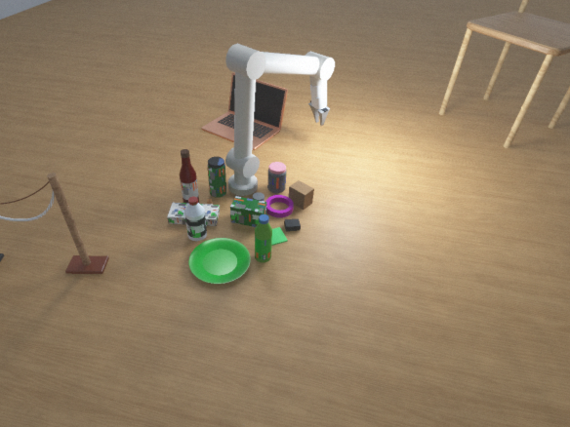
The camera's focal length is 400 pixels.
Work out which of the bottle at <195, 219> and the surface at <221, 85> is closer to the camera.
Answer: The bottle at <195, 219>
need distance the jar at <217, 176> to the bottle at <195, 219>
Answer in m.
Answer: 0.24 m
Let me know the depth of the jar at <217, 176>. Answer in m.
Answer: 1.45 m
please estimate depth for the box at <301, 194>
Answer in m.
Answer: 1.46 m
For this image, determine the depth of the surface at <303, 97>. Answer in m.
Answer: 2.23 m
Is the surface at <75, 258> nearer the camera than the surface at <240, 154>, or is it the reverse?
Answer: The surface at <75, 258>
Give me the depth of the surface at <269, 197>. Answer in m.
Answer: 1.50 m
Say the depth of the surface at <8, 227>. Answer in m.
Answer: 1.34 m
